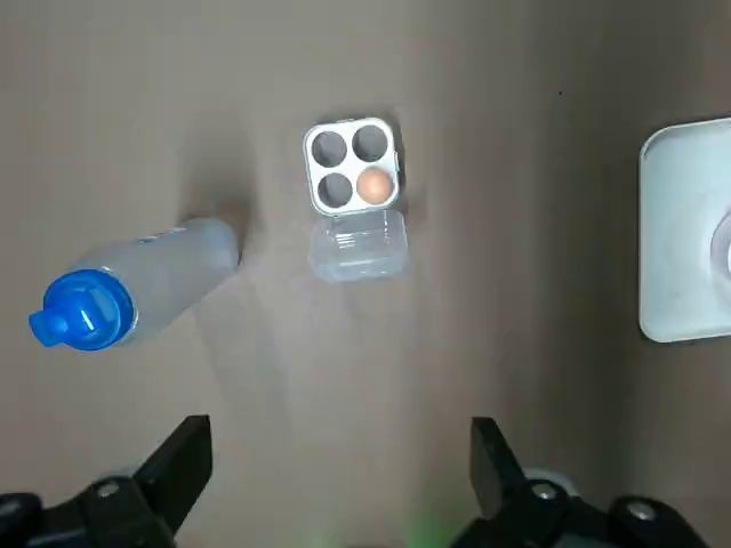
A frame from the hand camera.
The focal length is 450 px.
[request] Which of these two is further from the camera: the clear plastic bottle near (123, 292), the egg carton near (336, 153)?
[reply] the egg carton
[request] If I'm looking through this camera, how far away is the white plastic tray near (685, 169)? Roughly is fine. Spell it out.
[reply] fifty-two centimetres
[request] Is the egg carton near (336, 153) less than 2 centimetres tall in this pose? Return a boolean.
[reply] false
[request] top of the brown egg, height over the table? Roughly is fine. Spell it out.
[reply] six centimetres
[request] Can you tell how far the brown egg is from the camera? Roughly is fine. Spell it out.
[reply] forty-eight centimetres
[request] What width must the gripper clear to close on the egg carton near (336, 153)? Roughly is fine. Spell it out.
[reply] ten centimetres
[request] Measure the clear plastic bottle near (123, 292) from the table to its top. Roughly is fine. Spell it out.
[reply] twenty-six centimetres
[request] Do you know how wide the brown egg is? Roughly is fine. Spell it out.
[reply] four centimetres
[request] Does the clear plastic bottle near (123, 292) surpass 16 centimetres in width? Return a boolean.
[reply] false
